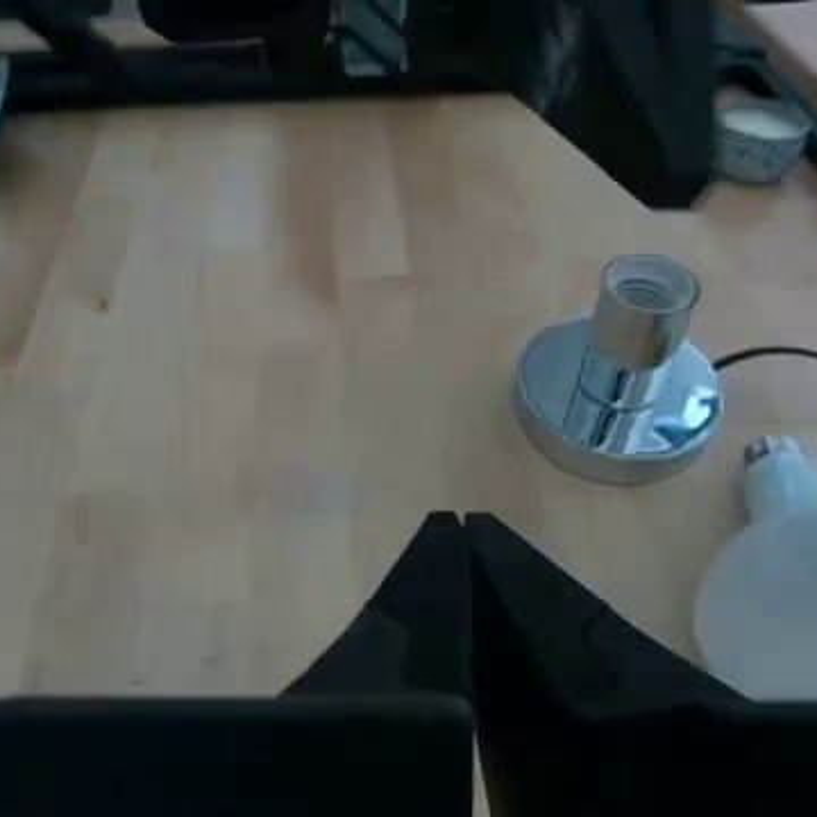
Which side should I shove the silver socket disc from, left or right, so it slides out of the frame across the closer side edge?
left
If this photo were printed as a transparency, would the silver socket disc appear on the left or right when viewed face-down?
left
